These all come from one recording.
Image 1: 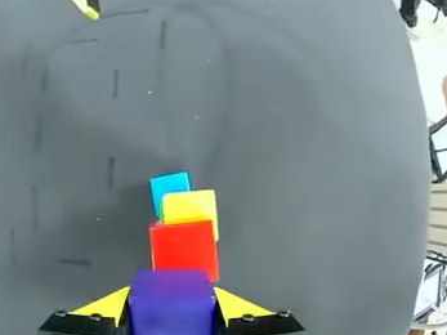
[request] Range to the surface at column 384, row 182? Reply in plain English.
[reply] Estimated at 27 centimeters.
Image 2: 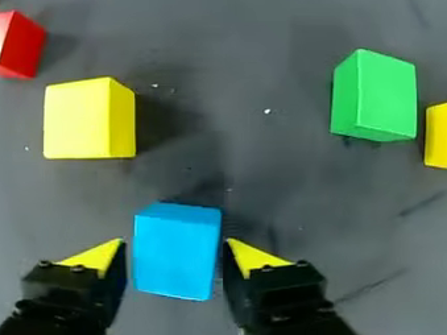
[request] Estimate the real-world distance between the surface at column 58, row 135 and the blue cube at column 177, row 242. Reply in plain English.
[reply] Around 6 centimeters, point to point.
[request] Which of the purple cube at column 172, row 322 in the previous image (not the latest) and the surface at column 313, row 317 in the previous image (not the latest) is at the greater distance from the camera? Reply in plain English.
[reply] The surface at column 313, row 317 in the previous image (not the latest) sits farther back.
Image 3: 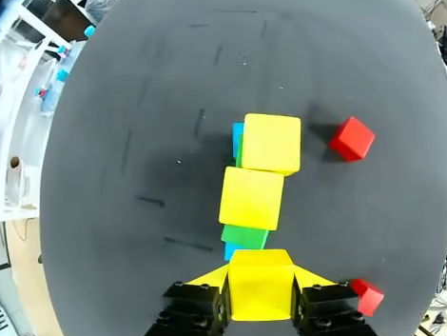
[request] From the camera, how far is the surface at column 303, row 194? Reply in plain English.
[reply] Approximately 18 centimeters.
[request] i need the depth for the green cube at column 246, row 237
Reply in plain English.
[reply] Depth: 13 centimeters.
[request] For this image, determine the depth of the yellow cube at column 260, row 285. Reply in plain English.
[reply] Its depth is about 8 centimeters.
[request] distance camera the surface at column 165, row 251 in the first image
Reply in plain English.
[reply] Roughly 12 centimeters from the viewpoint.
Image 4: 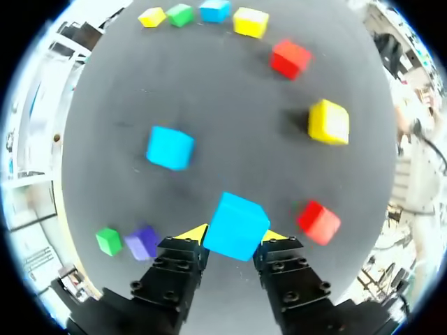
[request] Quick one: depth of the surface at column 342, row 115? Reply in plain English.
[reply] The depth is 10 centimeters.
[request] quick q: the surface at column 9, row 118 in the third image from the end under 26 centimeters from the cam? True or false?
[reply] true
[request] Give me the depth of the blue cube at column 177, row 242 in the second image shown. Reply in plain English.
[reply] It's roughly 9 centimeters from the lens.
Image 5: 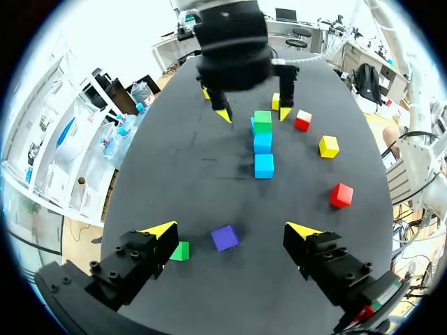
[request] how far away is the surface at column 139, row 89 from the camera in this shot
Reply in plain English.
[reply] 143 centimeters, roughly.
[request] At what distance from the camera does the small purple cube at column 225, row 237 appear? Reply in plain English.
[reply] Roughly 19 centimeters.
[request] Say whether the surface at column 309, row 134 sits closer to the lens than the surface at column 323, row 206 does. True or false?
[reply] false
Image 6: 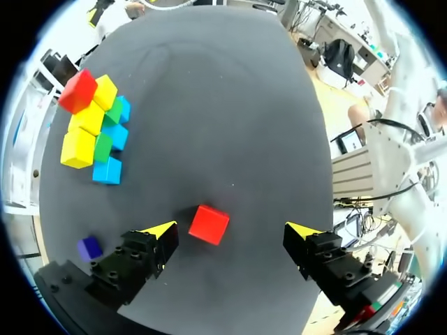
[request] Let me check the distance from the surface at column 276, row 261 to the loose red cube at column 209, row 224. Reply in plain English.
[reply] About 11 centimeters apart.
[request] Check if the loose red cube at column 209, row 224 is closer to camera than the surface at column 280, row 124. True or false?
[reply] true
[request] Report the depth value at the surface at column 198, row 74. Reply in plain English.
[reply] I'd say 19 centimeters.
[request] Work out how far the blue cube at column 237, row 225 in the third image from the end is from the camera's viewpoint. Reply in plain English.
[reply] Roughly 8 centimeters from the viewpoint.
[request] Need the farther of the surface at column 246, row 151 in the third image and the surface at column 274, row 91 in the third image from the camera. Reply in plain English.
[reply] Probably the surface at column 274, row 91 in the third image.
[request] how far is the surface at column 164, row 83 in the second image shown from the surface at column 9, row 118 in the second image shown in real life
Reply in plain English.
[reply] 9 centimeters or so.
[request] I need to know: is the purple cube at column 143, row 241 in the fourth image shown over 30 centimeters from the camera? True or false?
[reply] false
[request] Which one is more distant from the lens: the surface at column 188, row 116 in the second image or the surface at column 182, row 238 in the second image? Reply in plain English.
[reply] The surface at column 188, row 116 in the second image, by depth.
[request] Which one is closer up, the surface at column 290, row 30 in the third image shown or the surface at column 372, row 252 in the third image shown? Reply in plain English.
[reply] It's the surface at column 372, row 252 in the third image shown.
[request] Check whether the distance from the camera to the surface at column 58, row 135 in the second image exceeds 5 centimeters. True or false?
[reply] true
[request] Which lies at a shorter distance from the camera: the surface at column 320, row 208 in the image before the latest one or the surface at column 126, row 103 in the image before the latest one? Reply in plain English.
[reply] It looks like the surface at column 320, row 208 in the image before the latest one is nearer.
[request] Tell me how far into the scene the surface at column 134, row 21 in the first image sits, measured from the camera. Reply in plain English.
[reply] It's 25 centimeters away.
